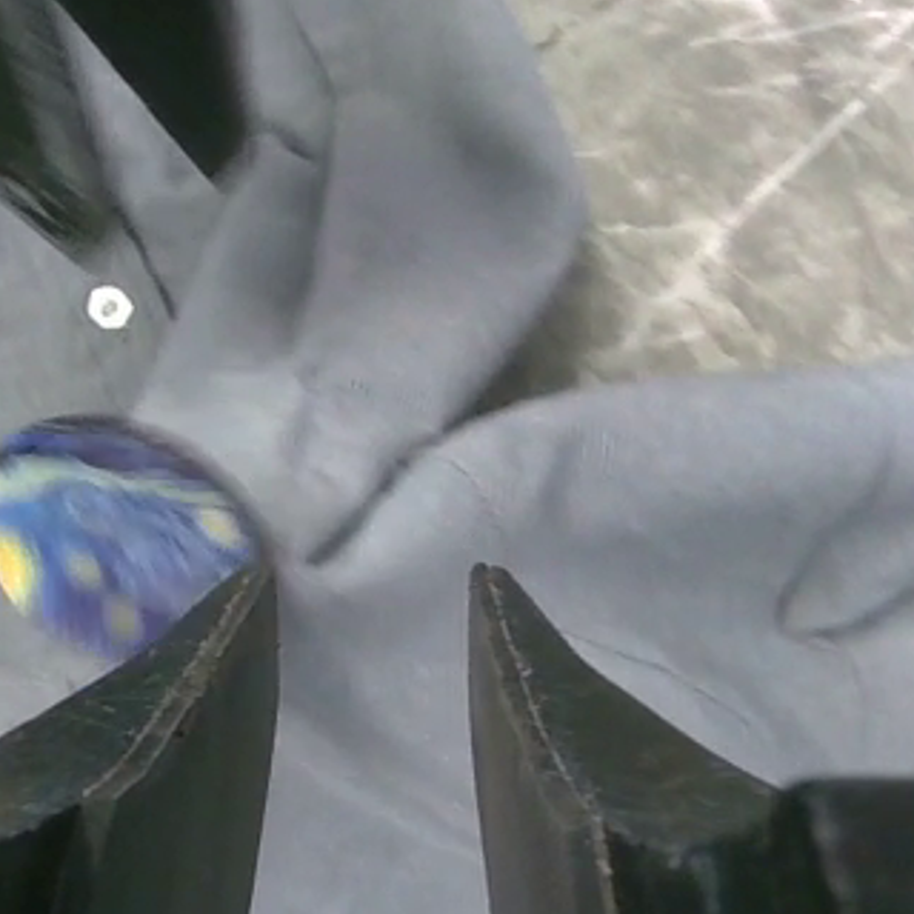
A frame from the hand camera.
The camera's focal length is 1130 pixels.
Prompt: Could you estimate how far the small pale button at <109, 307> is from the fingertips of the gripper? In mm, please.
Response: 196 mm

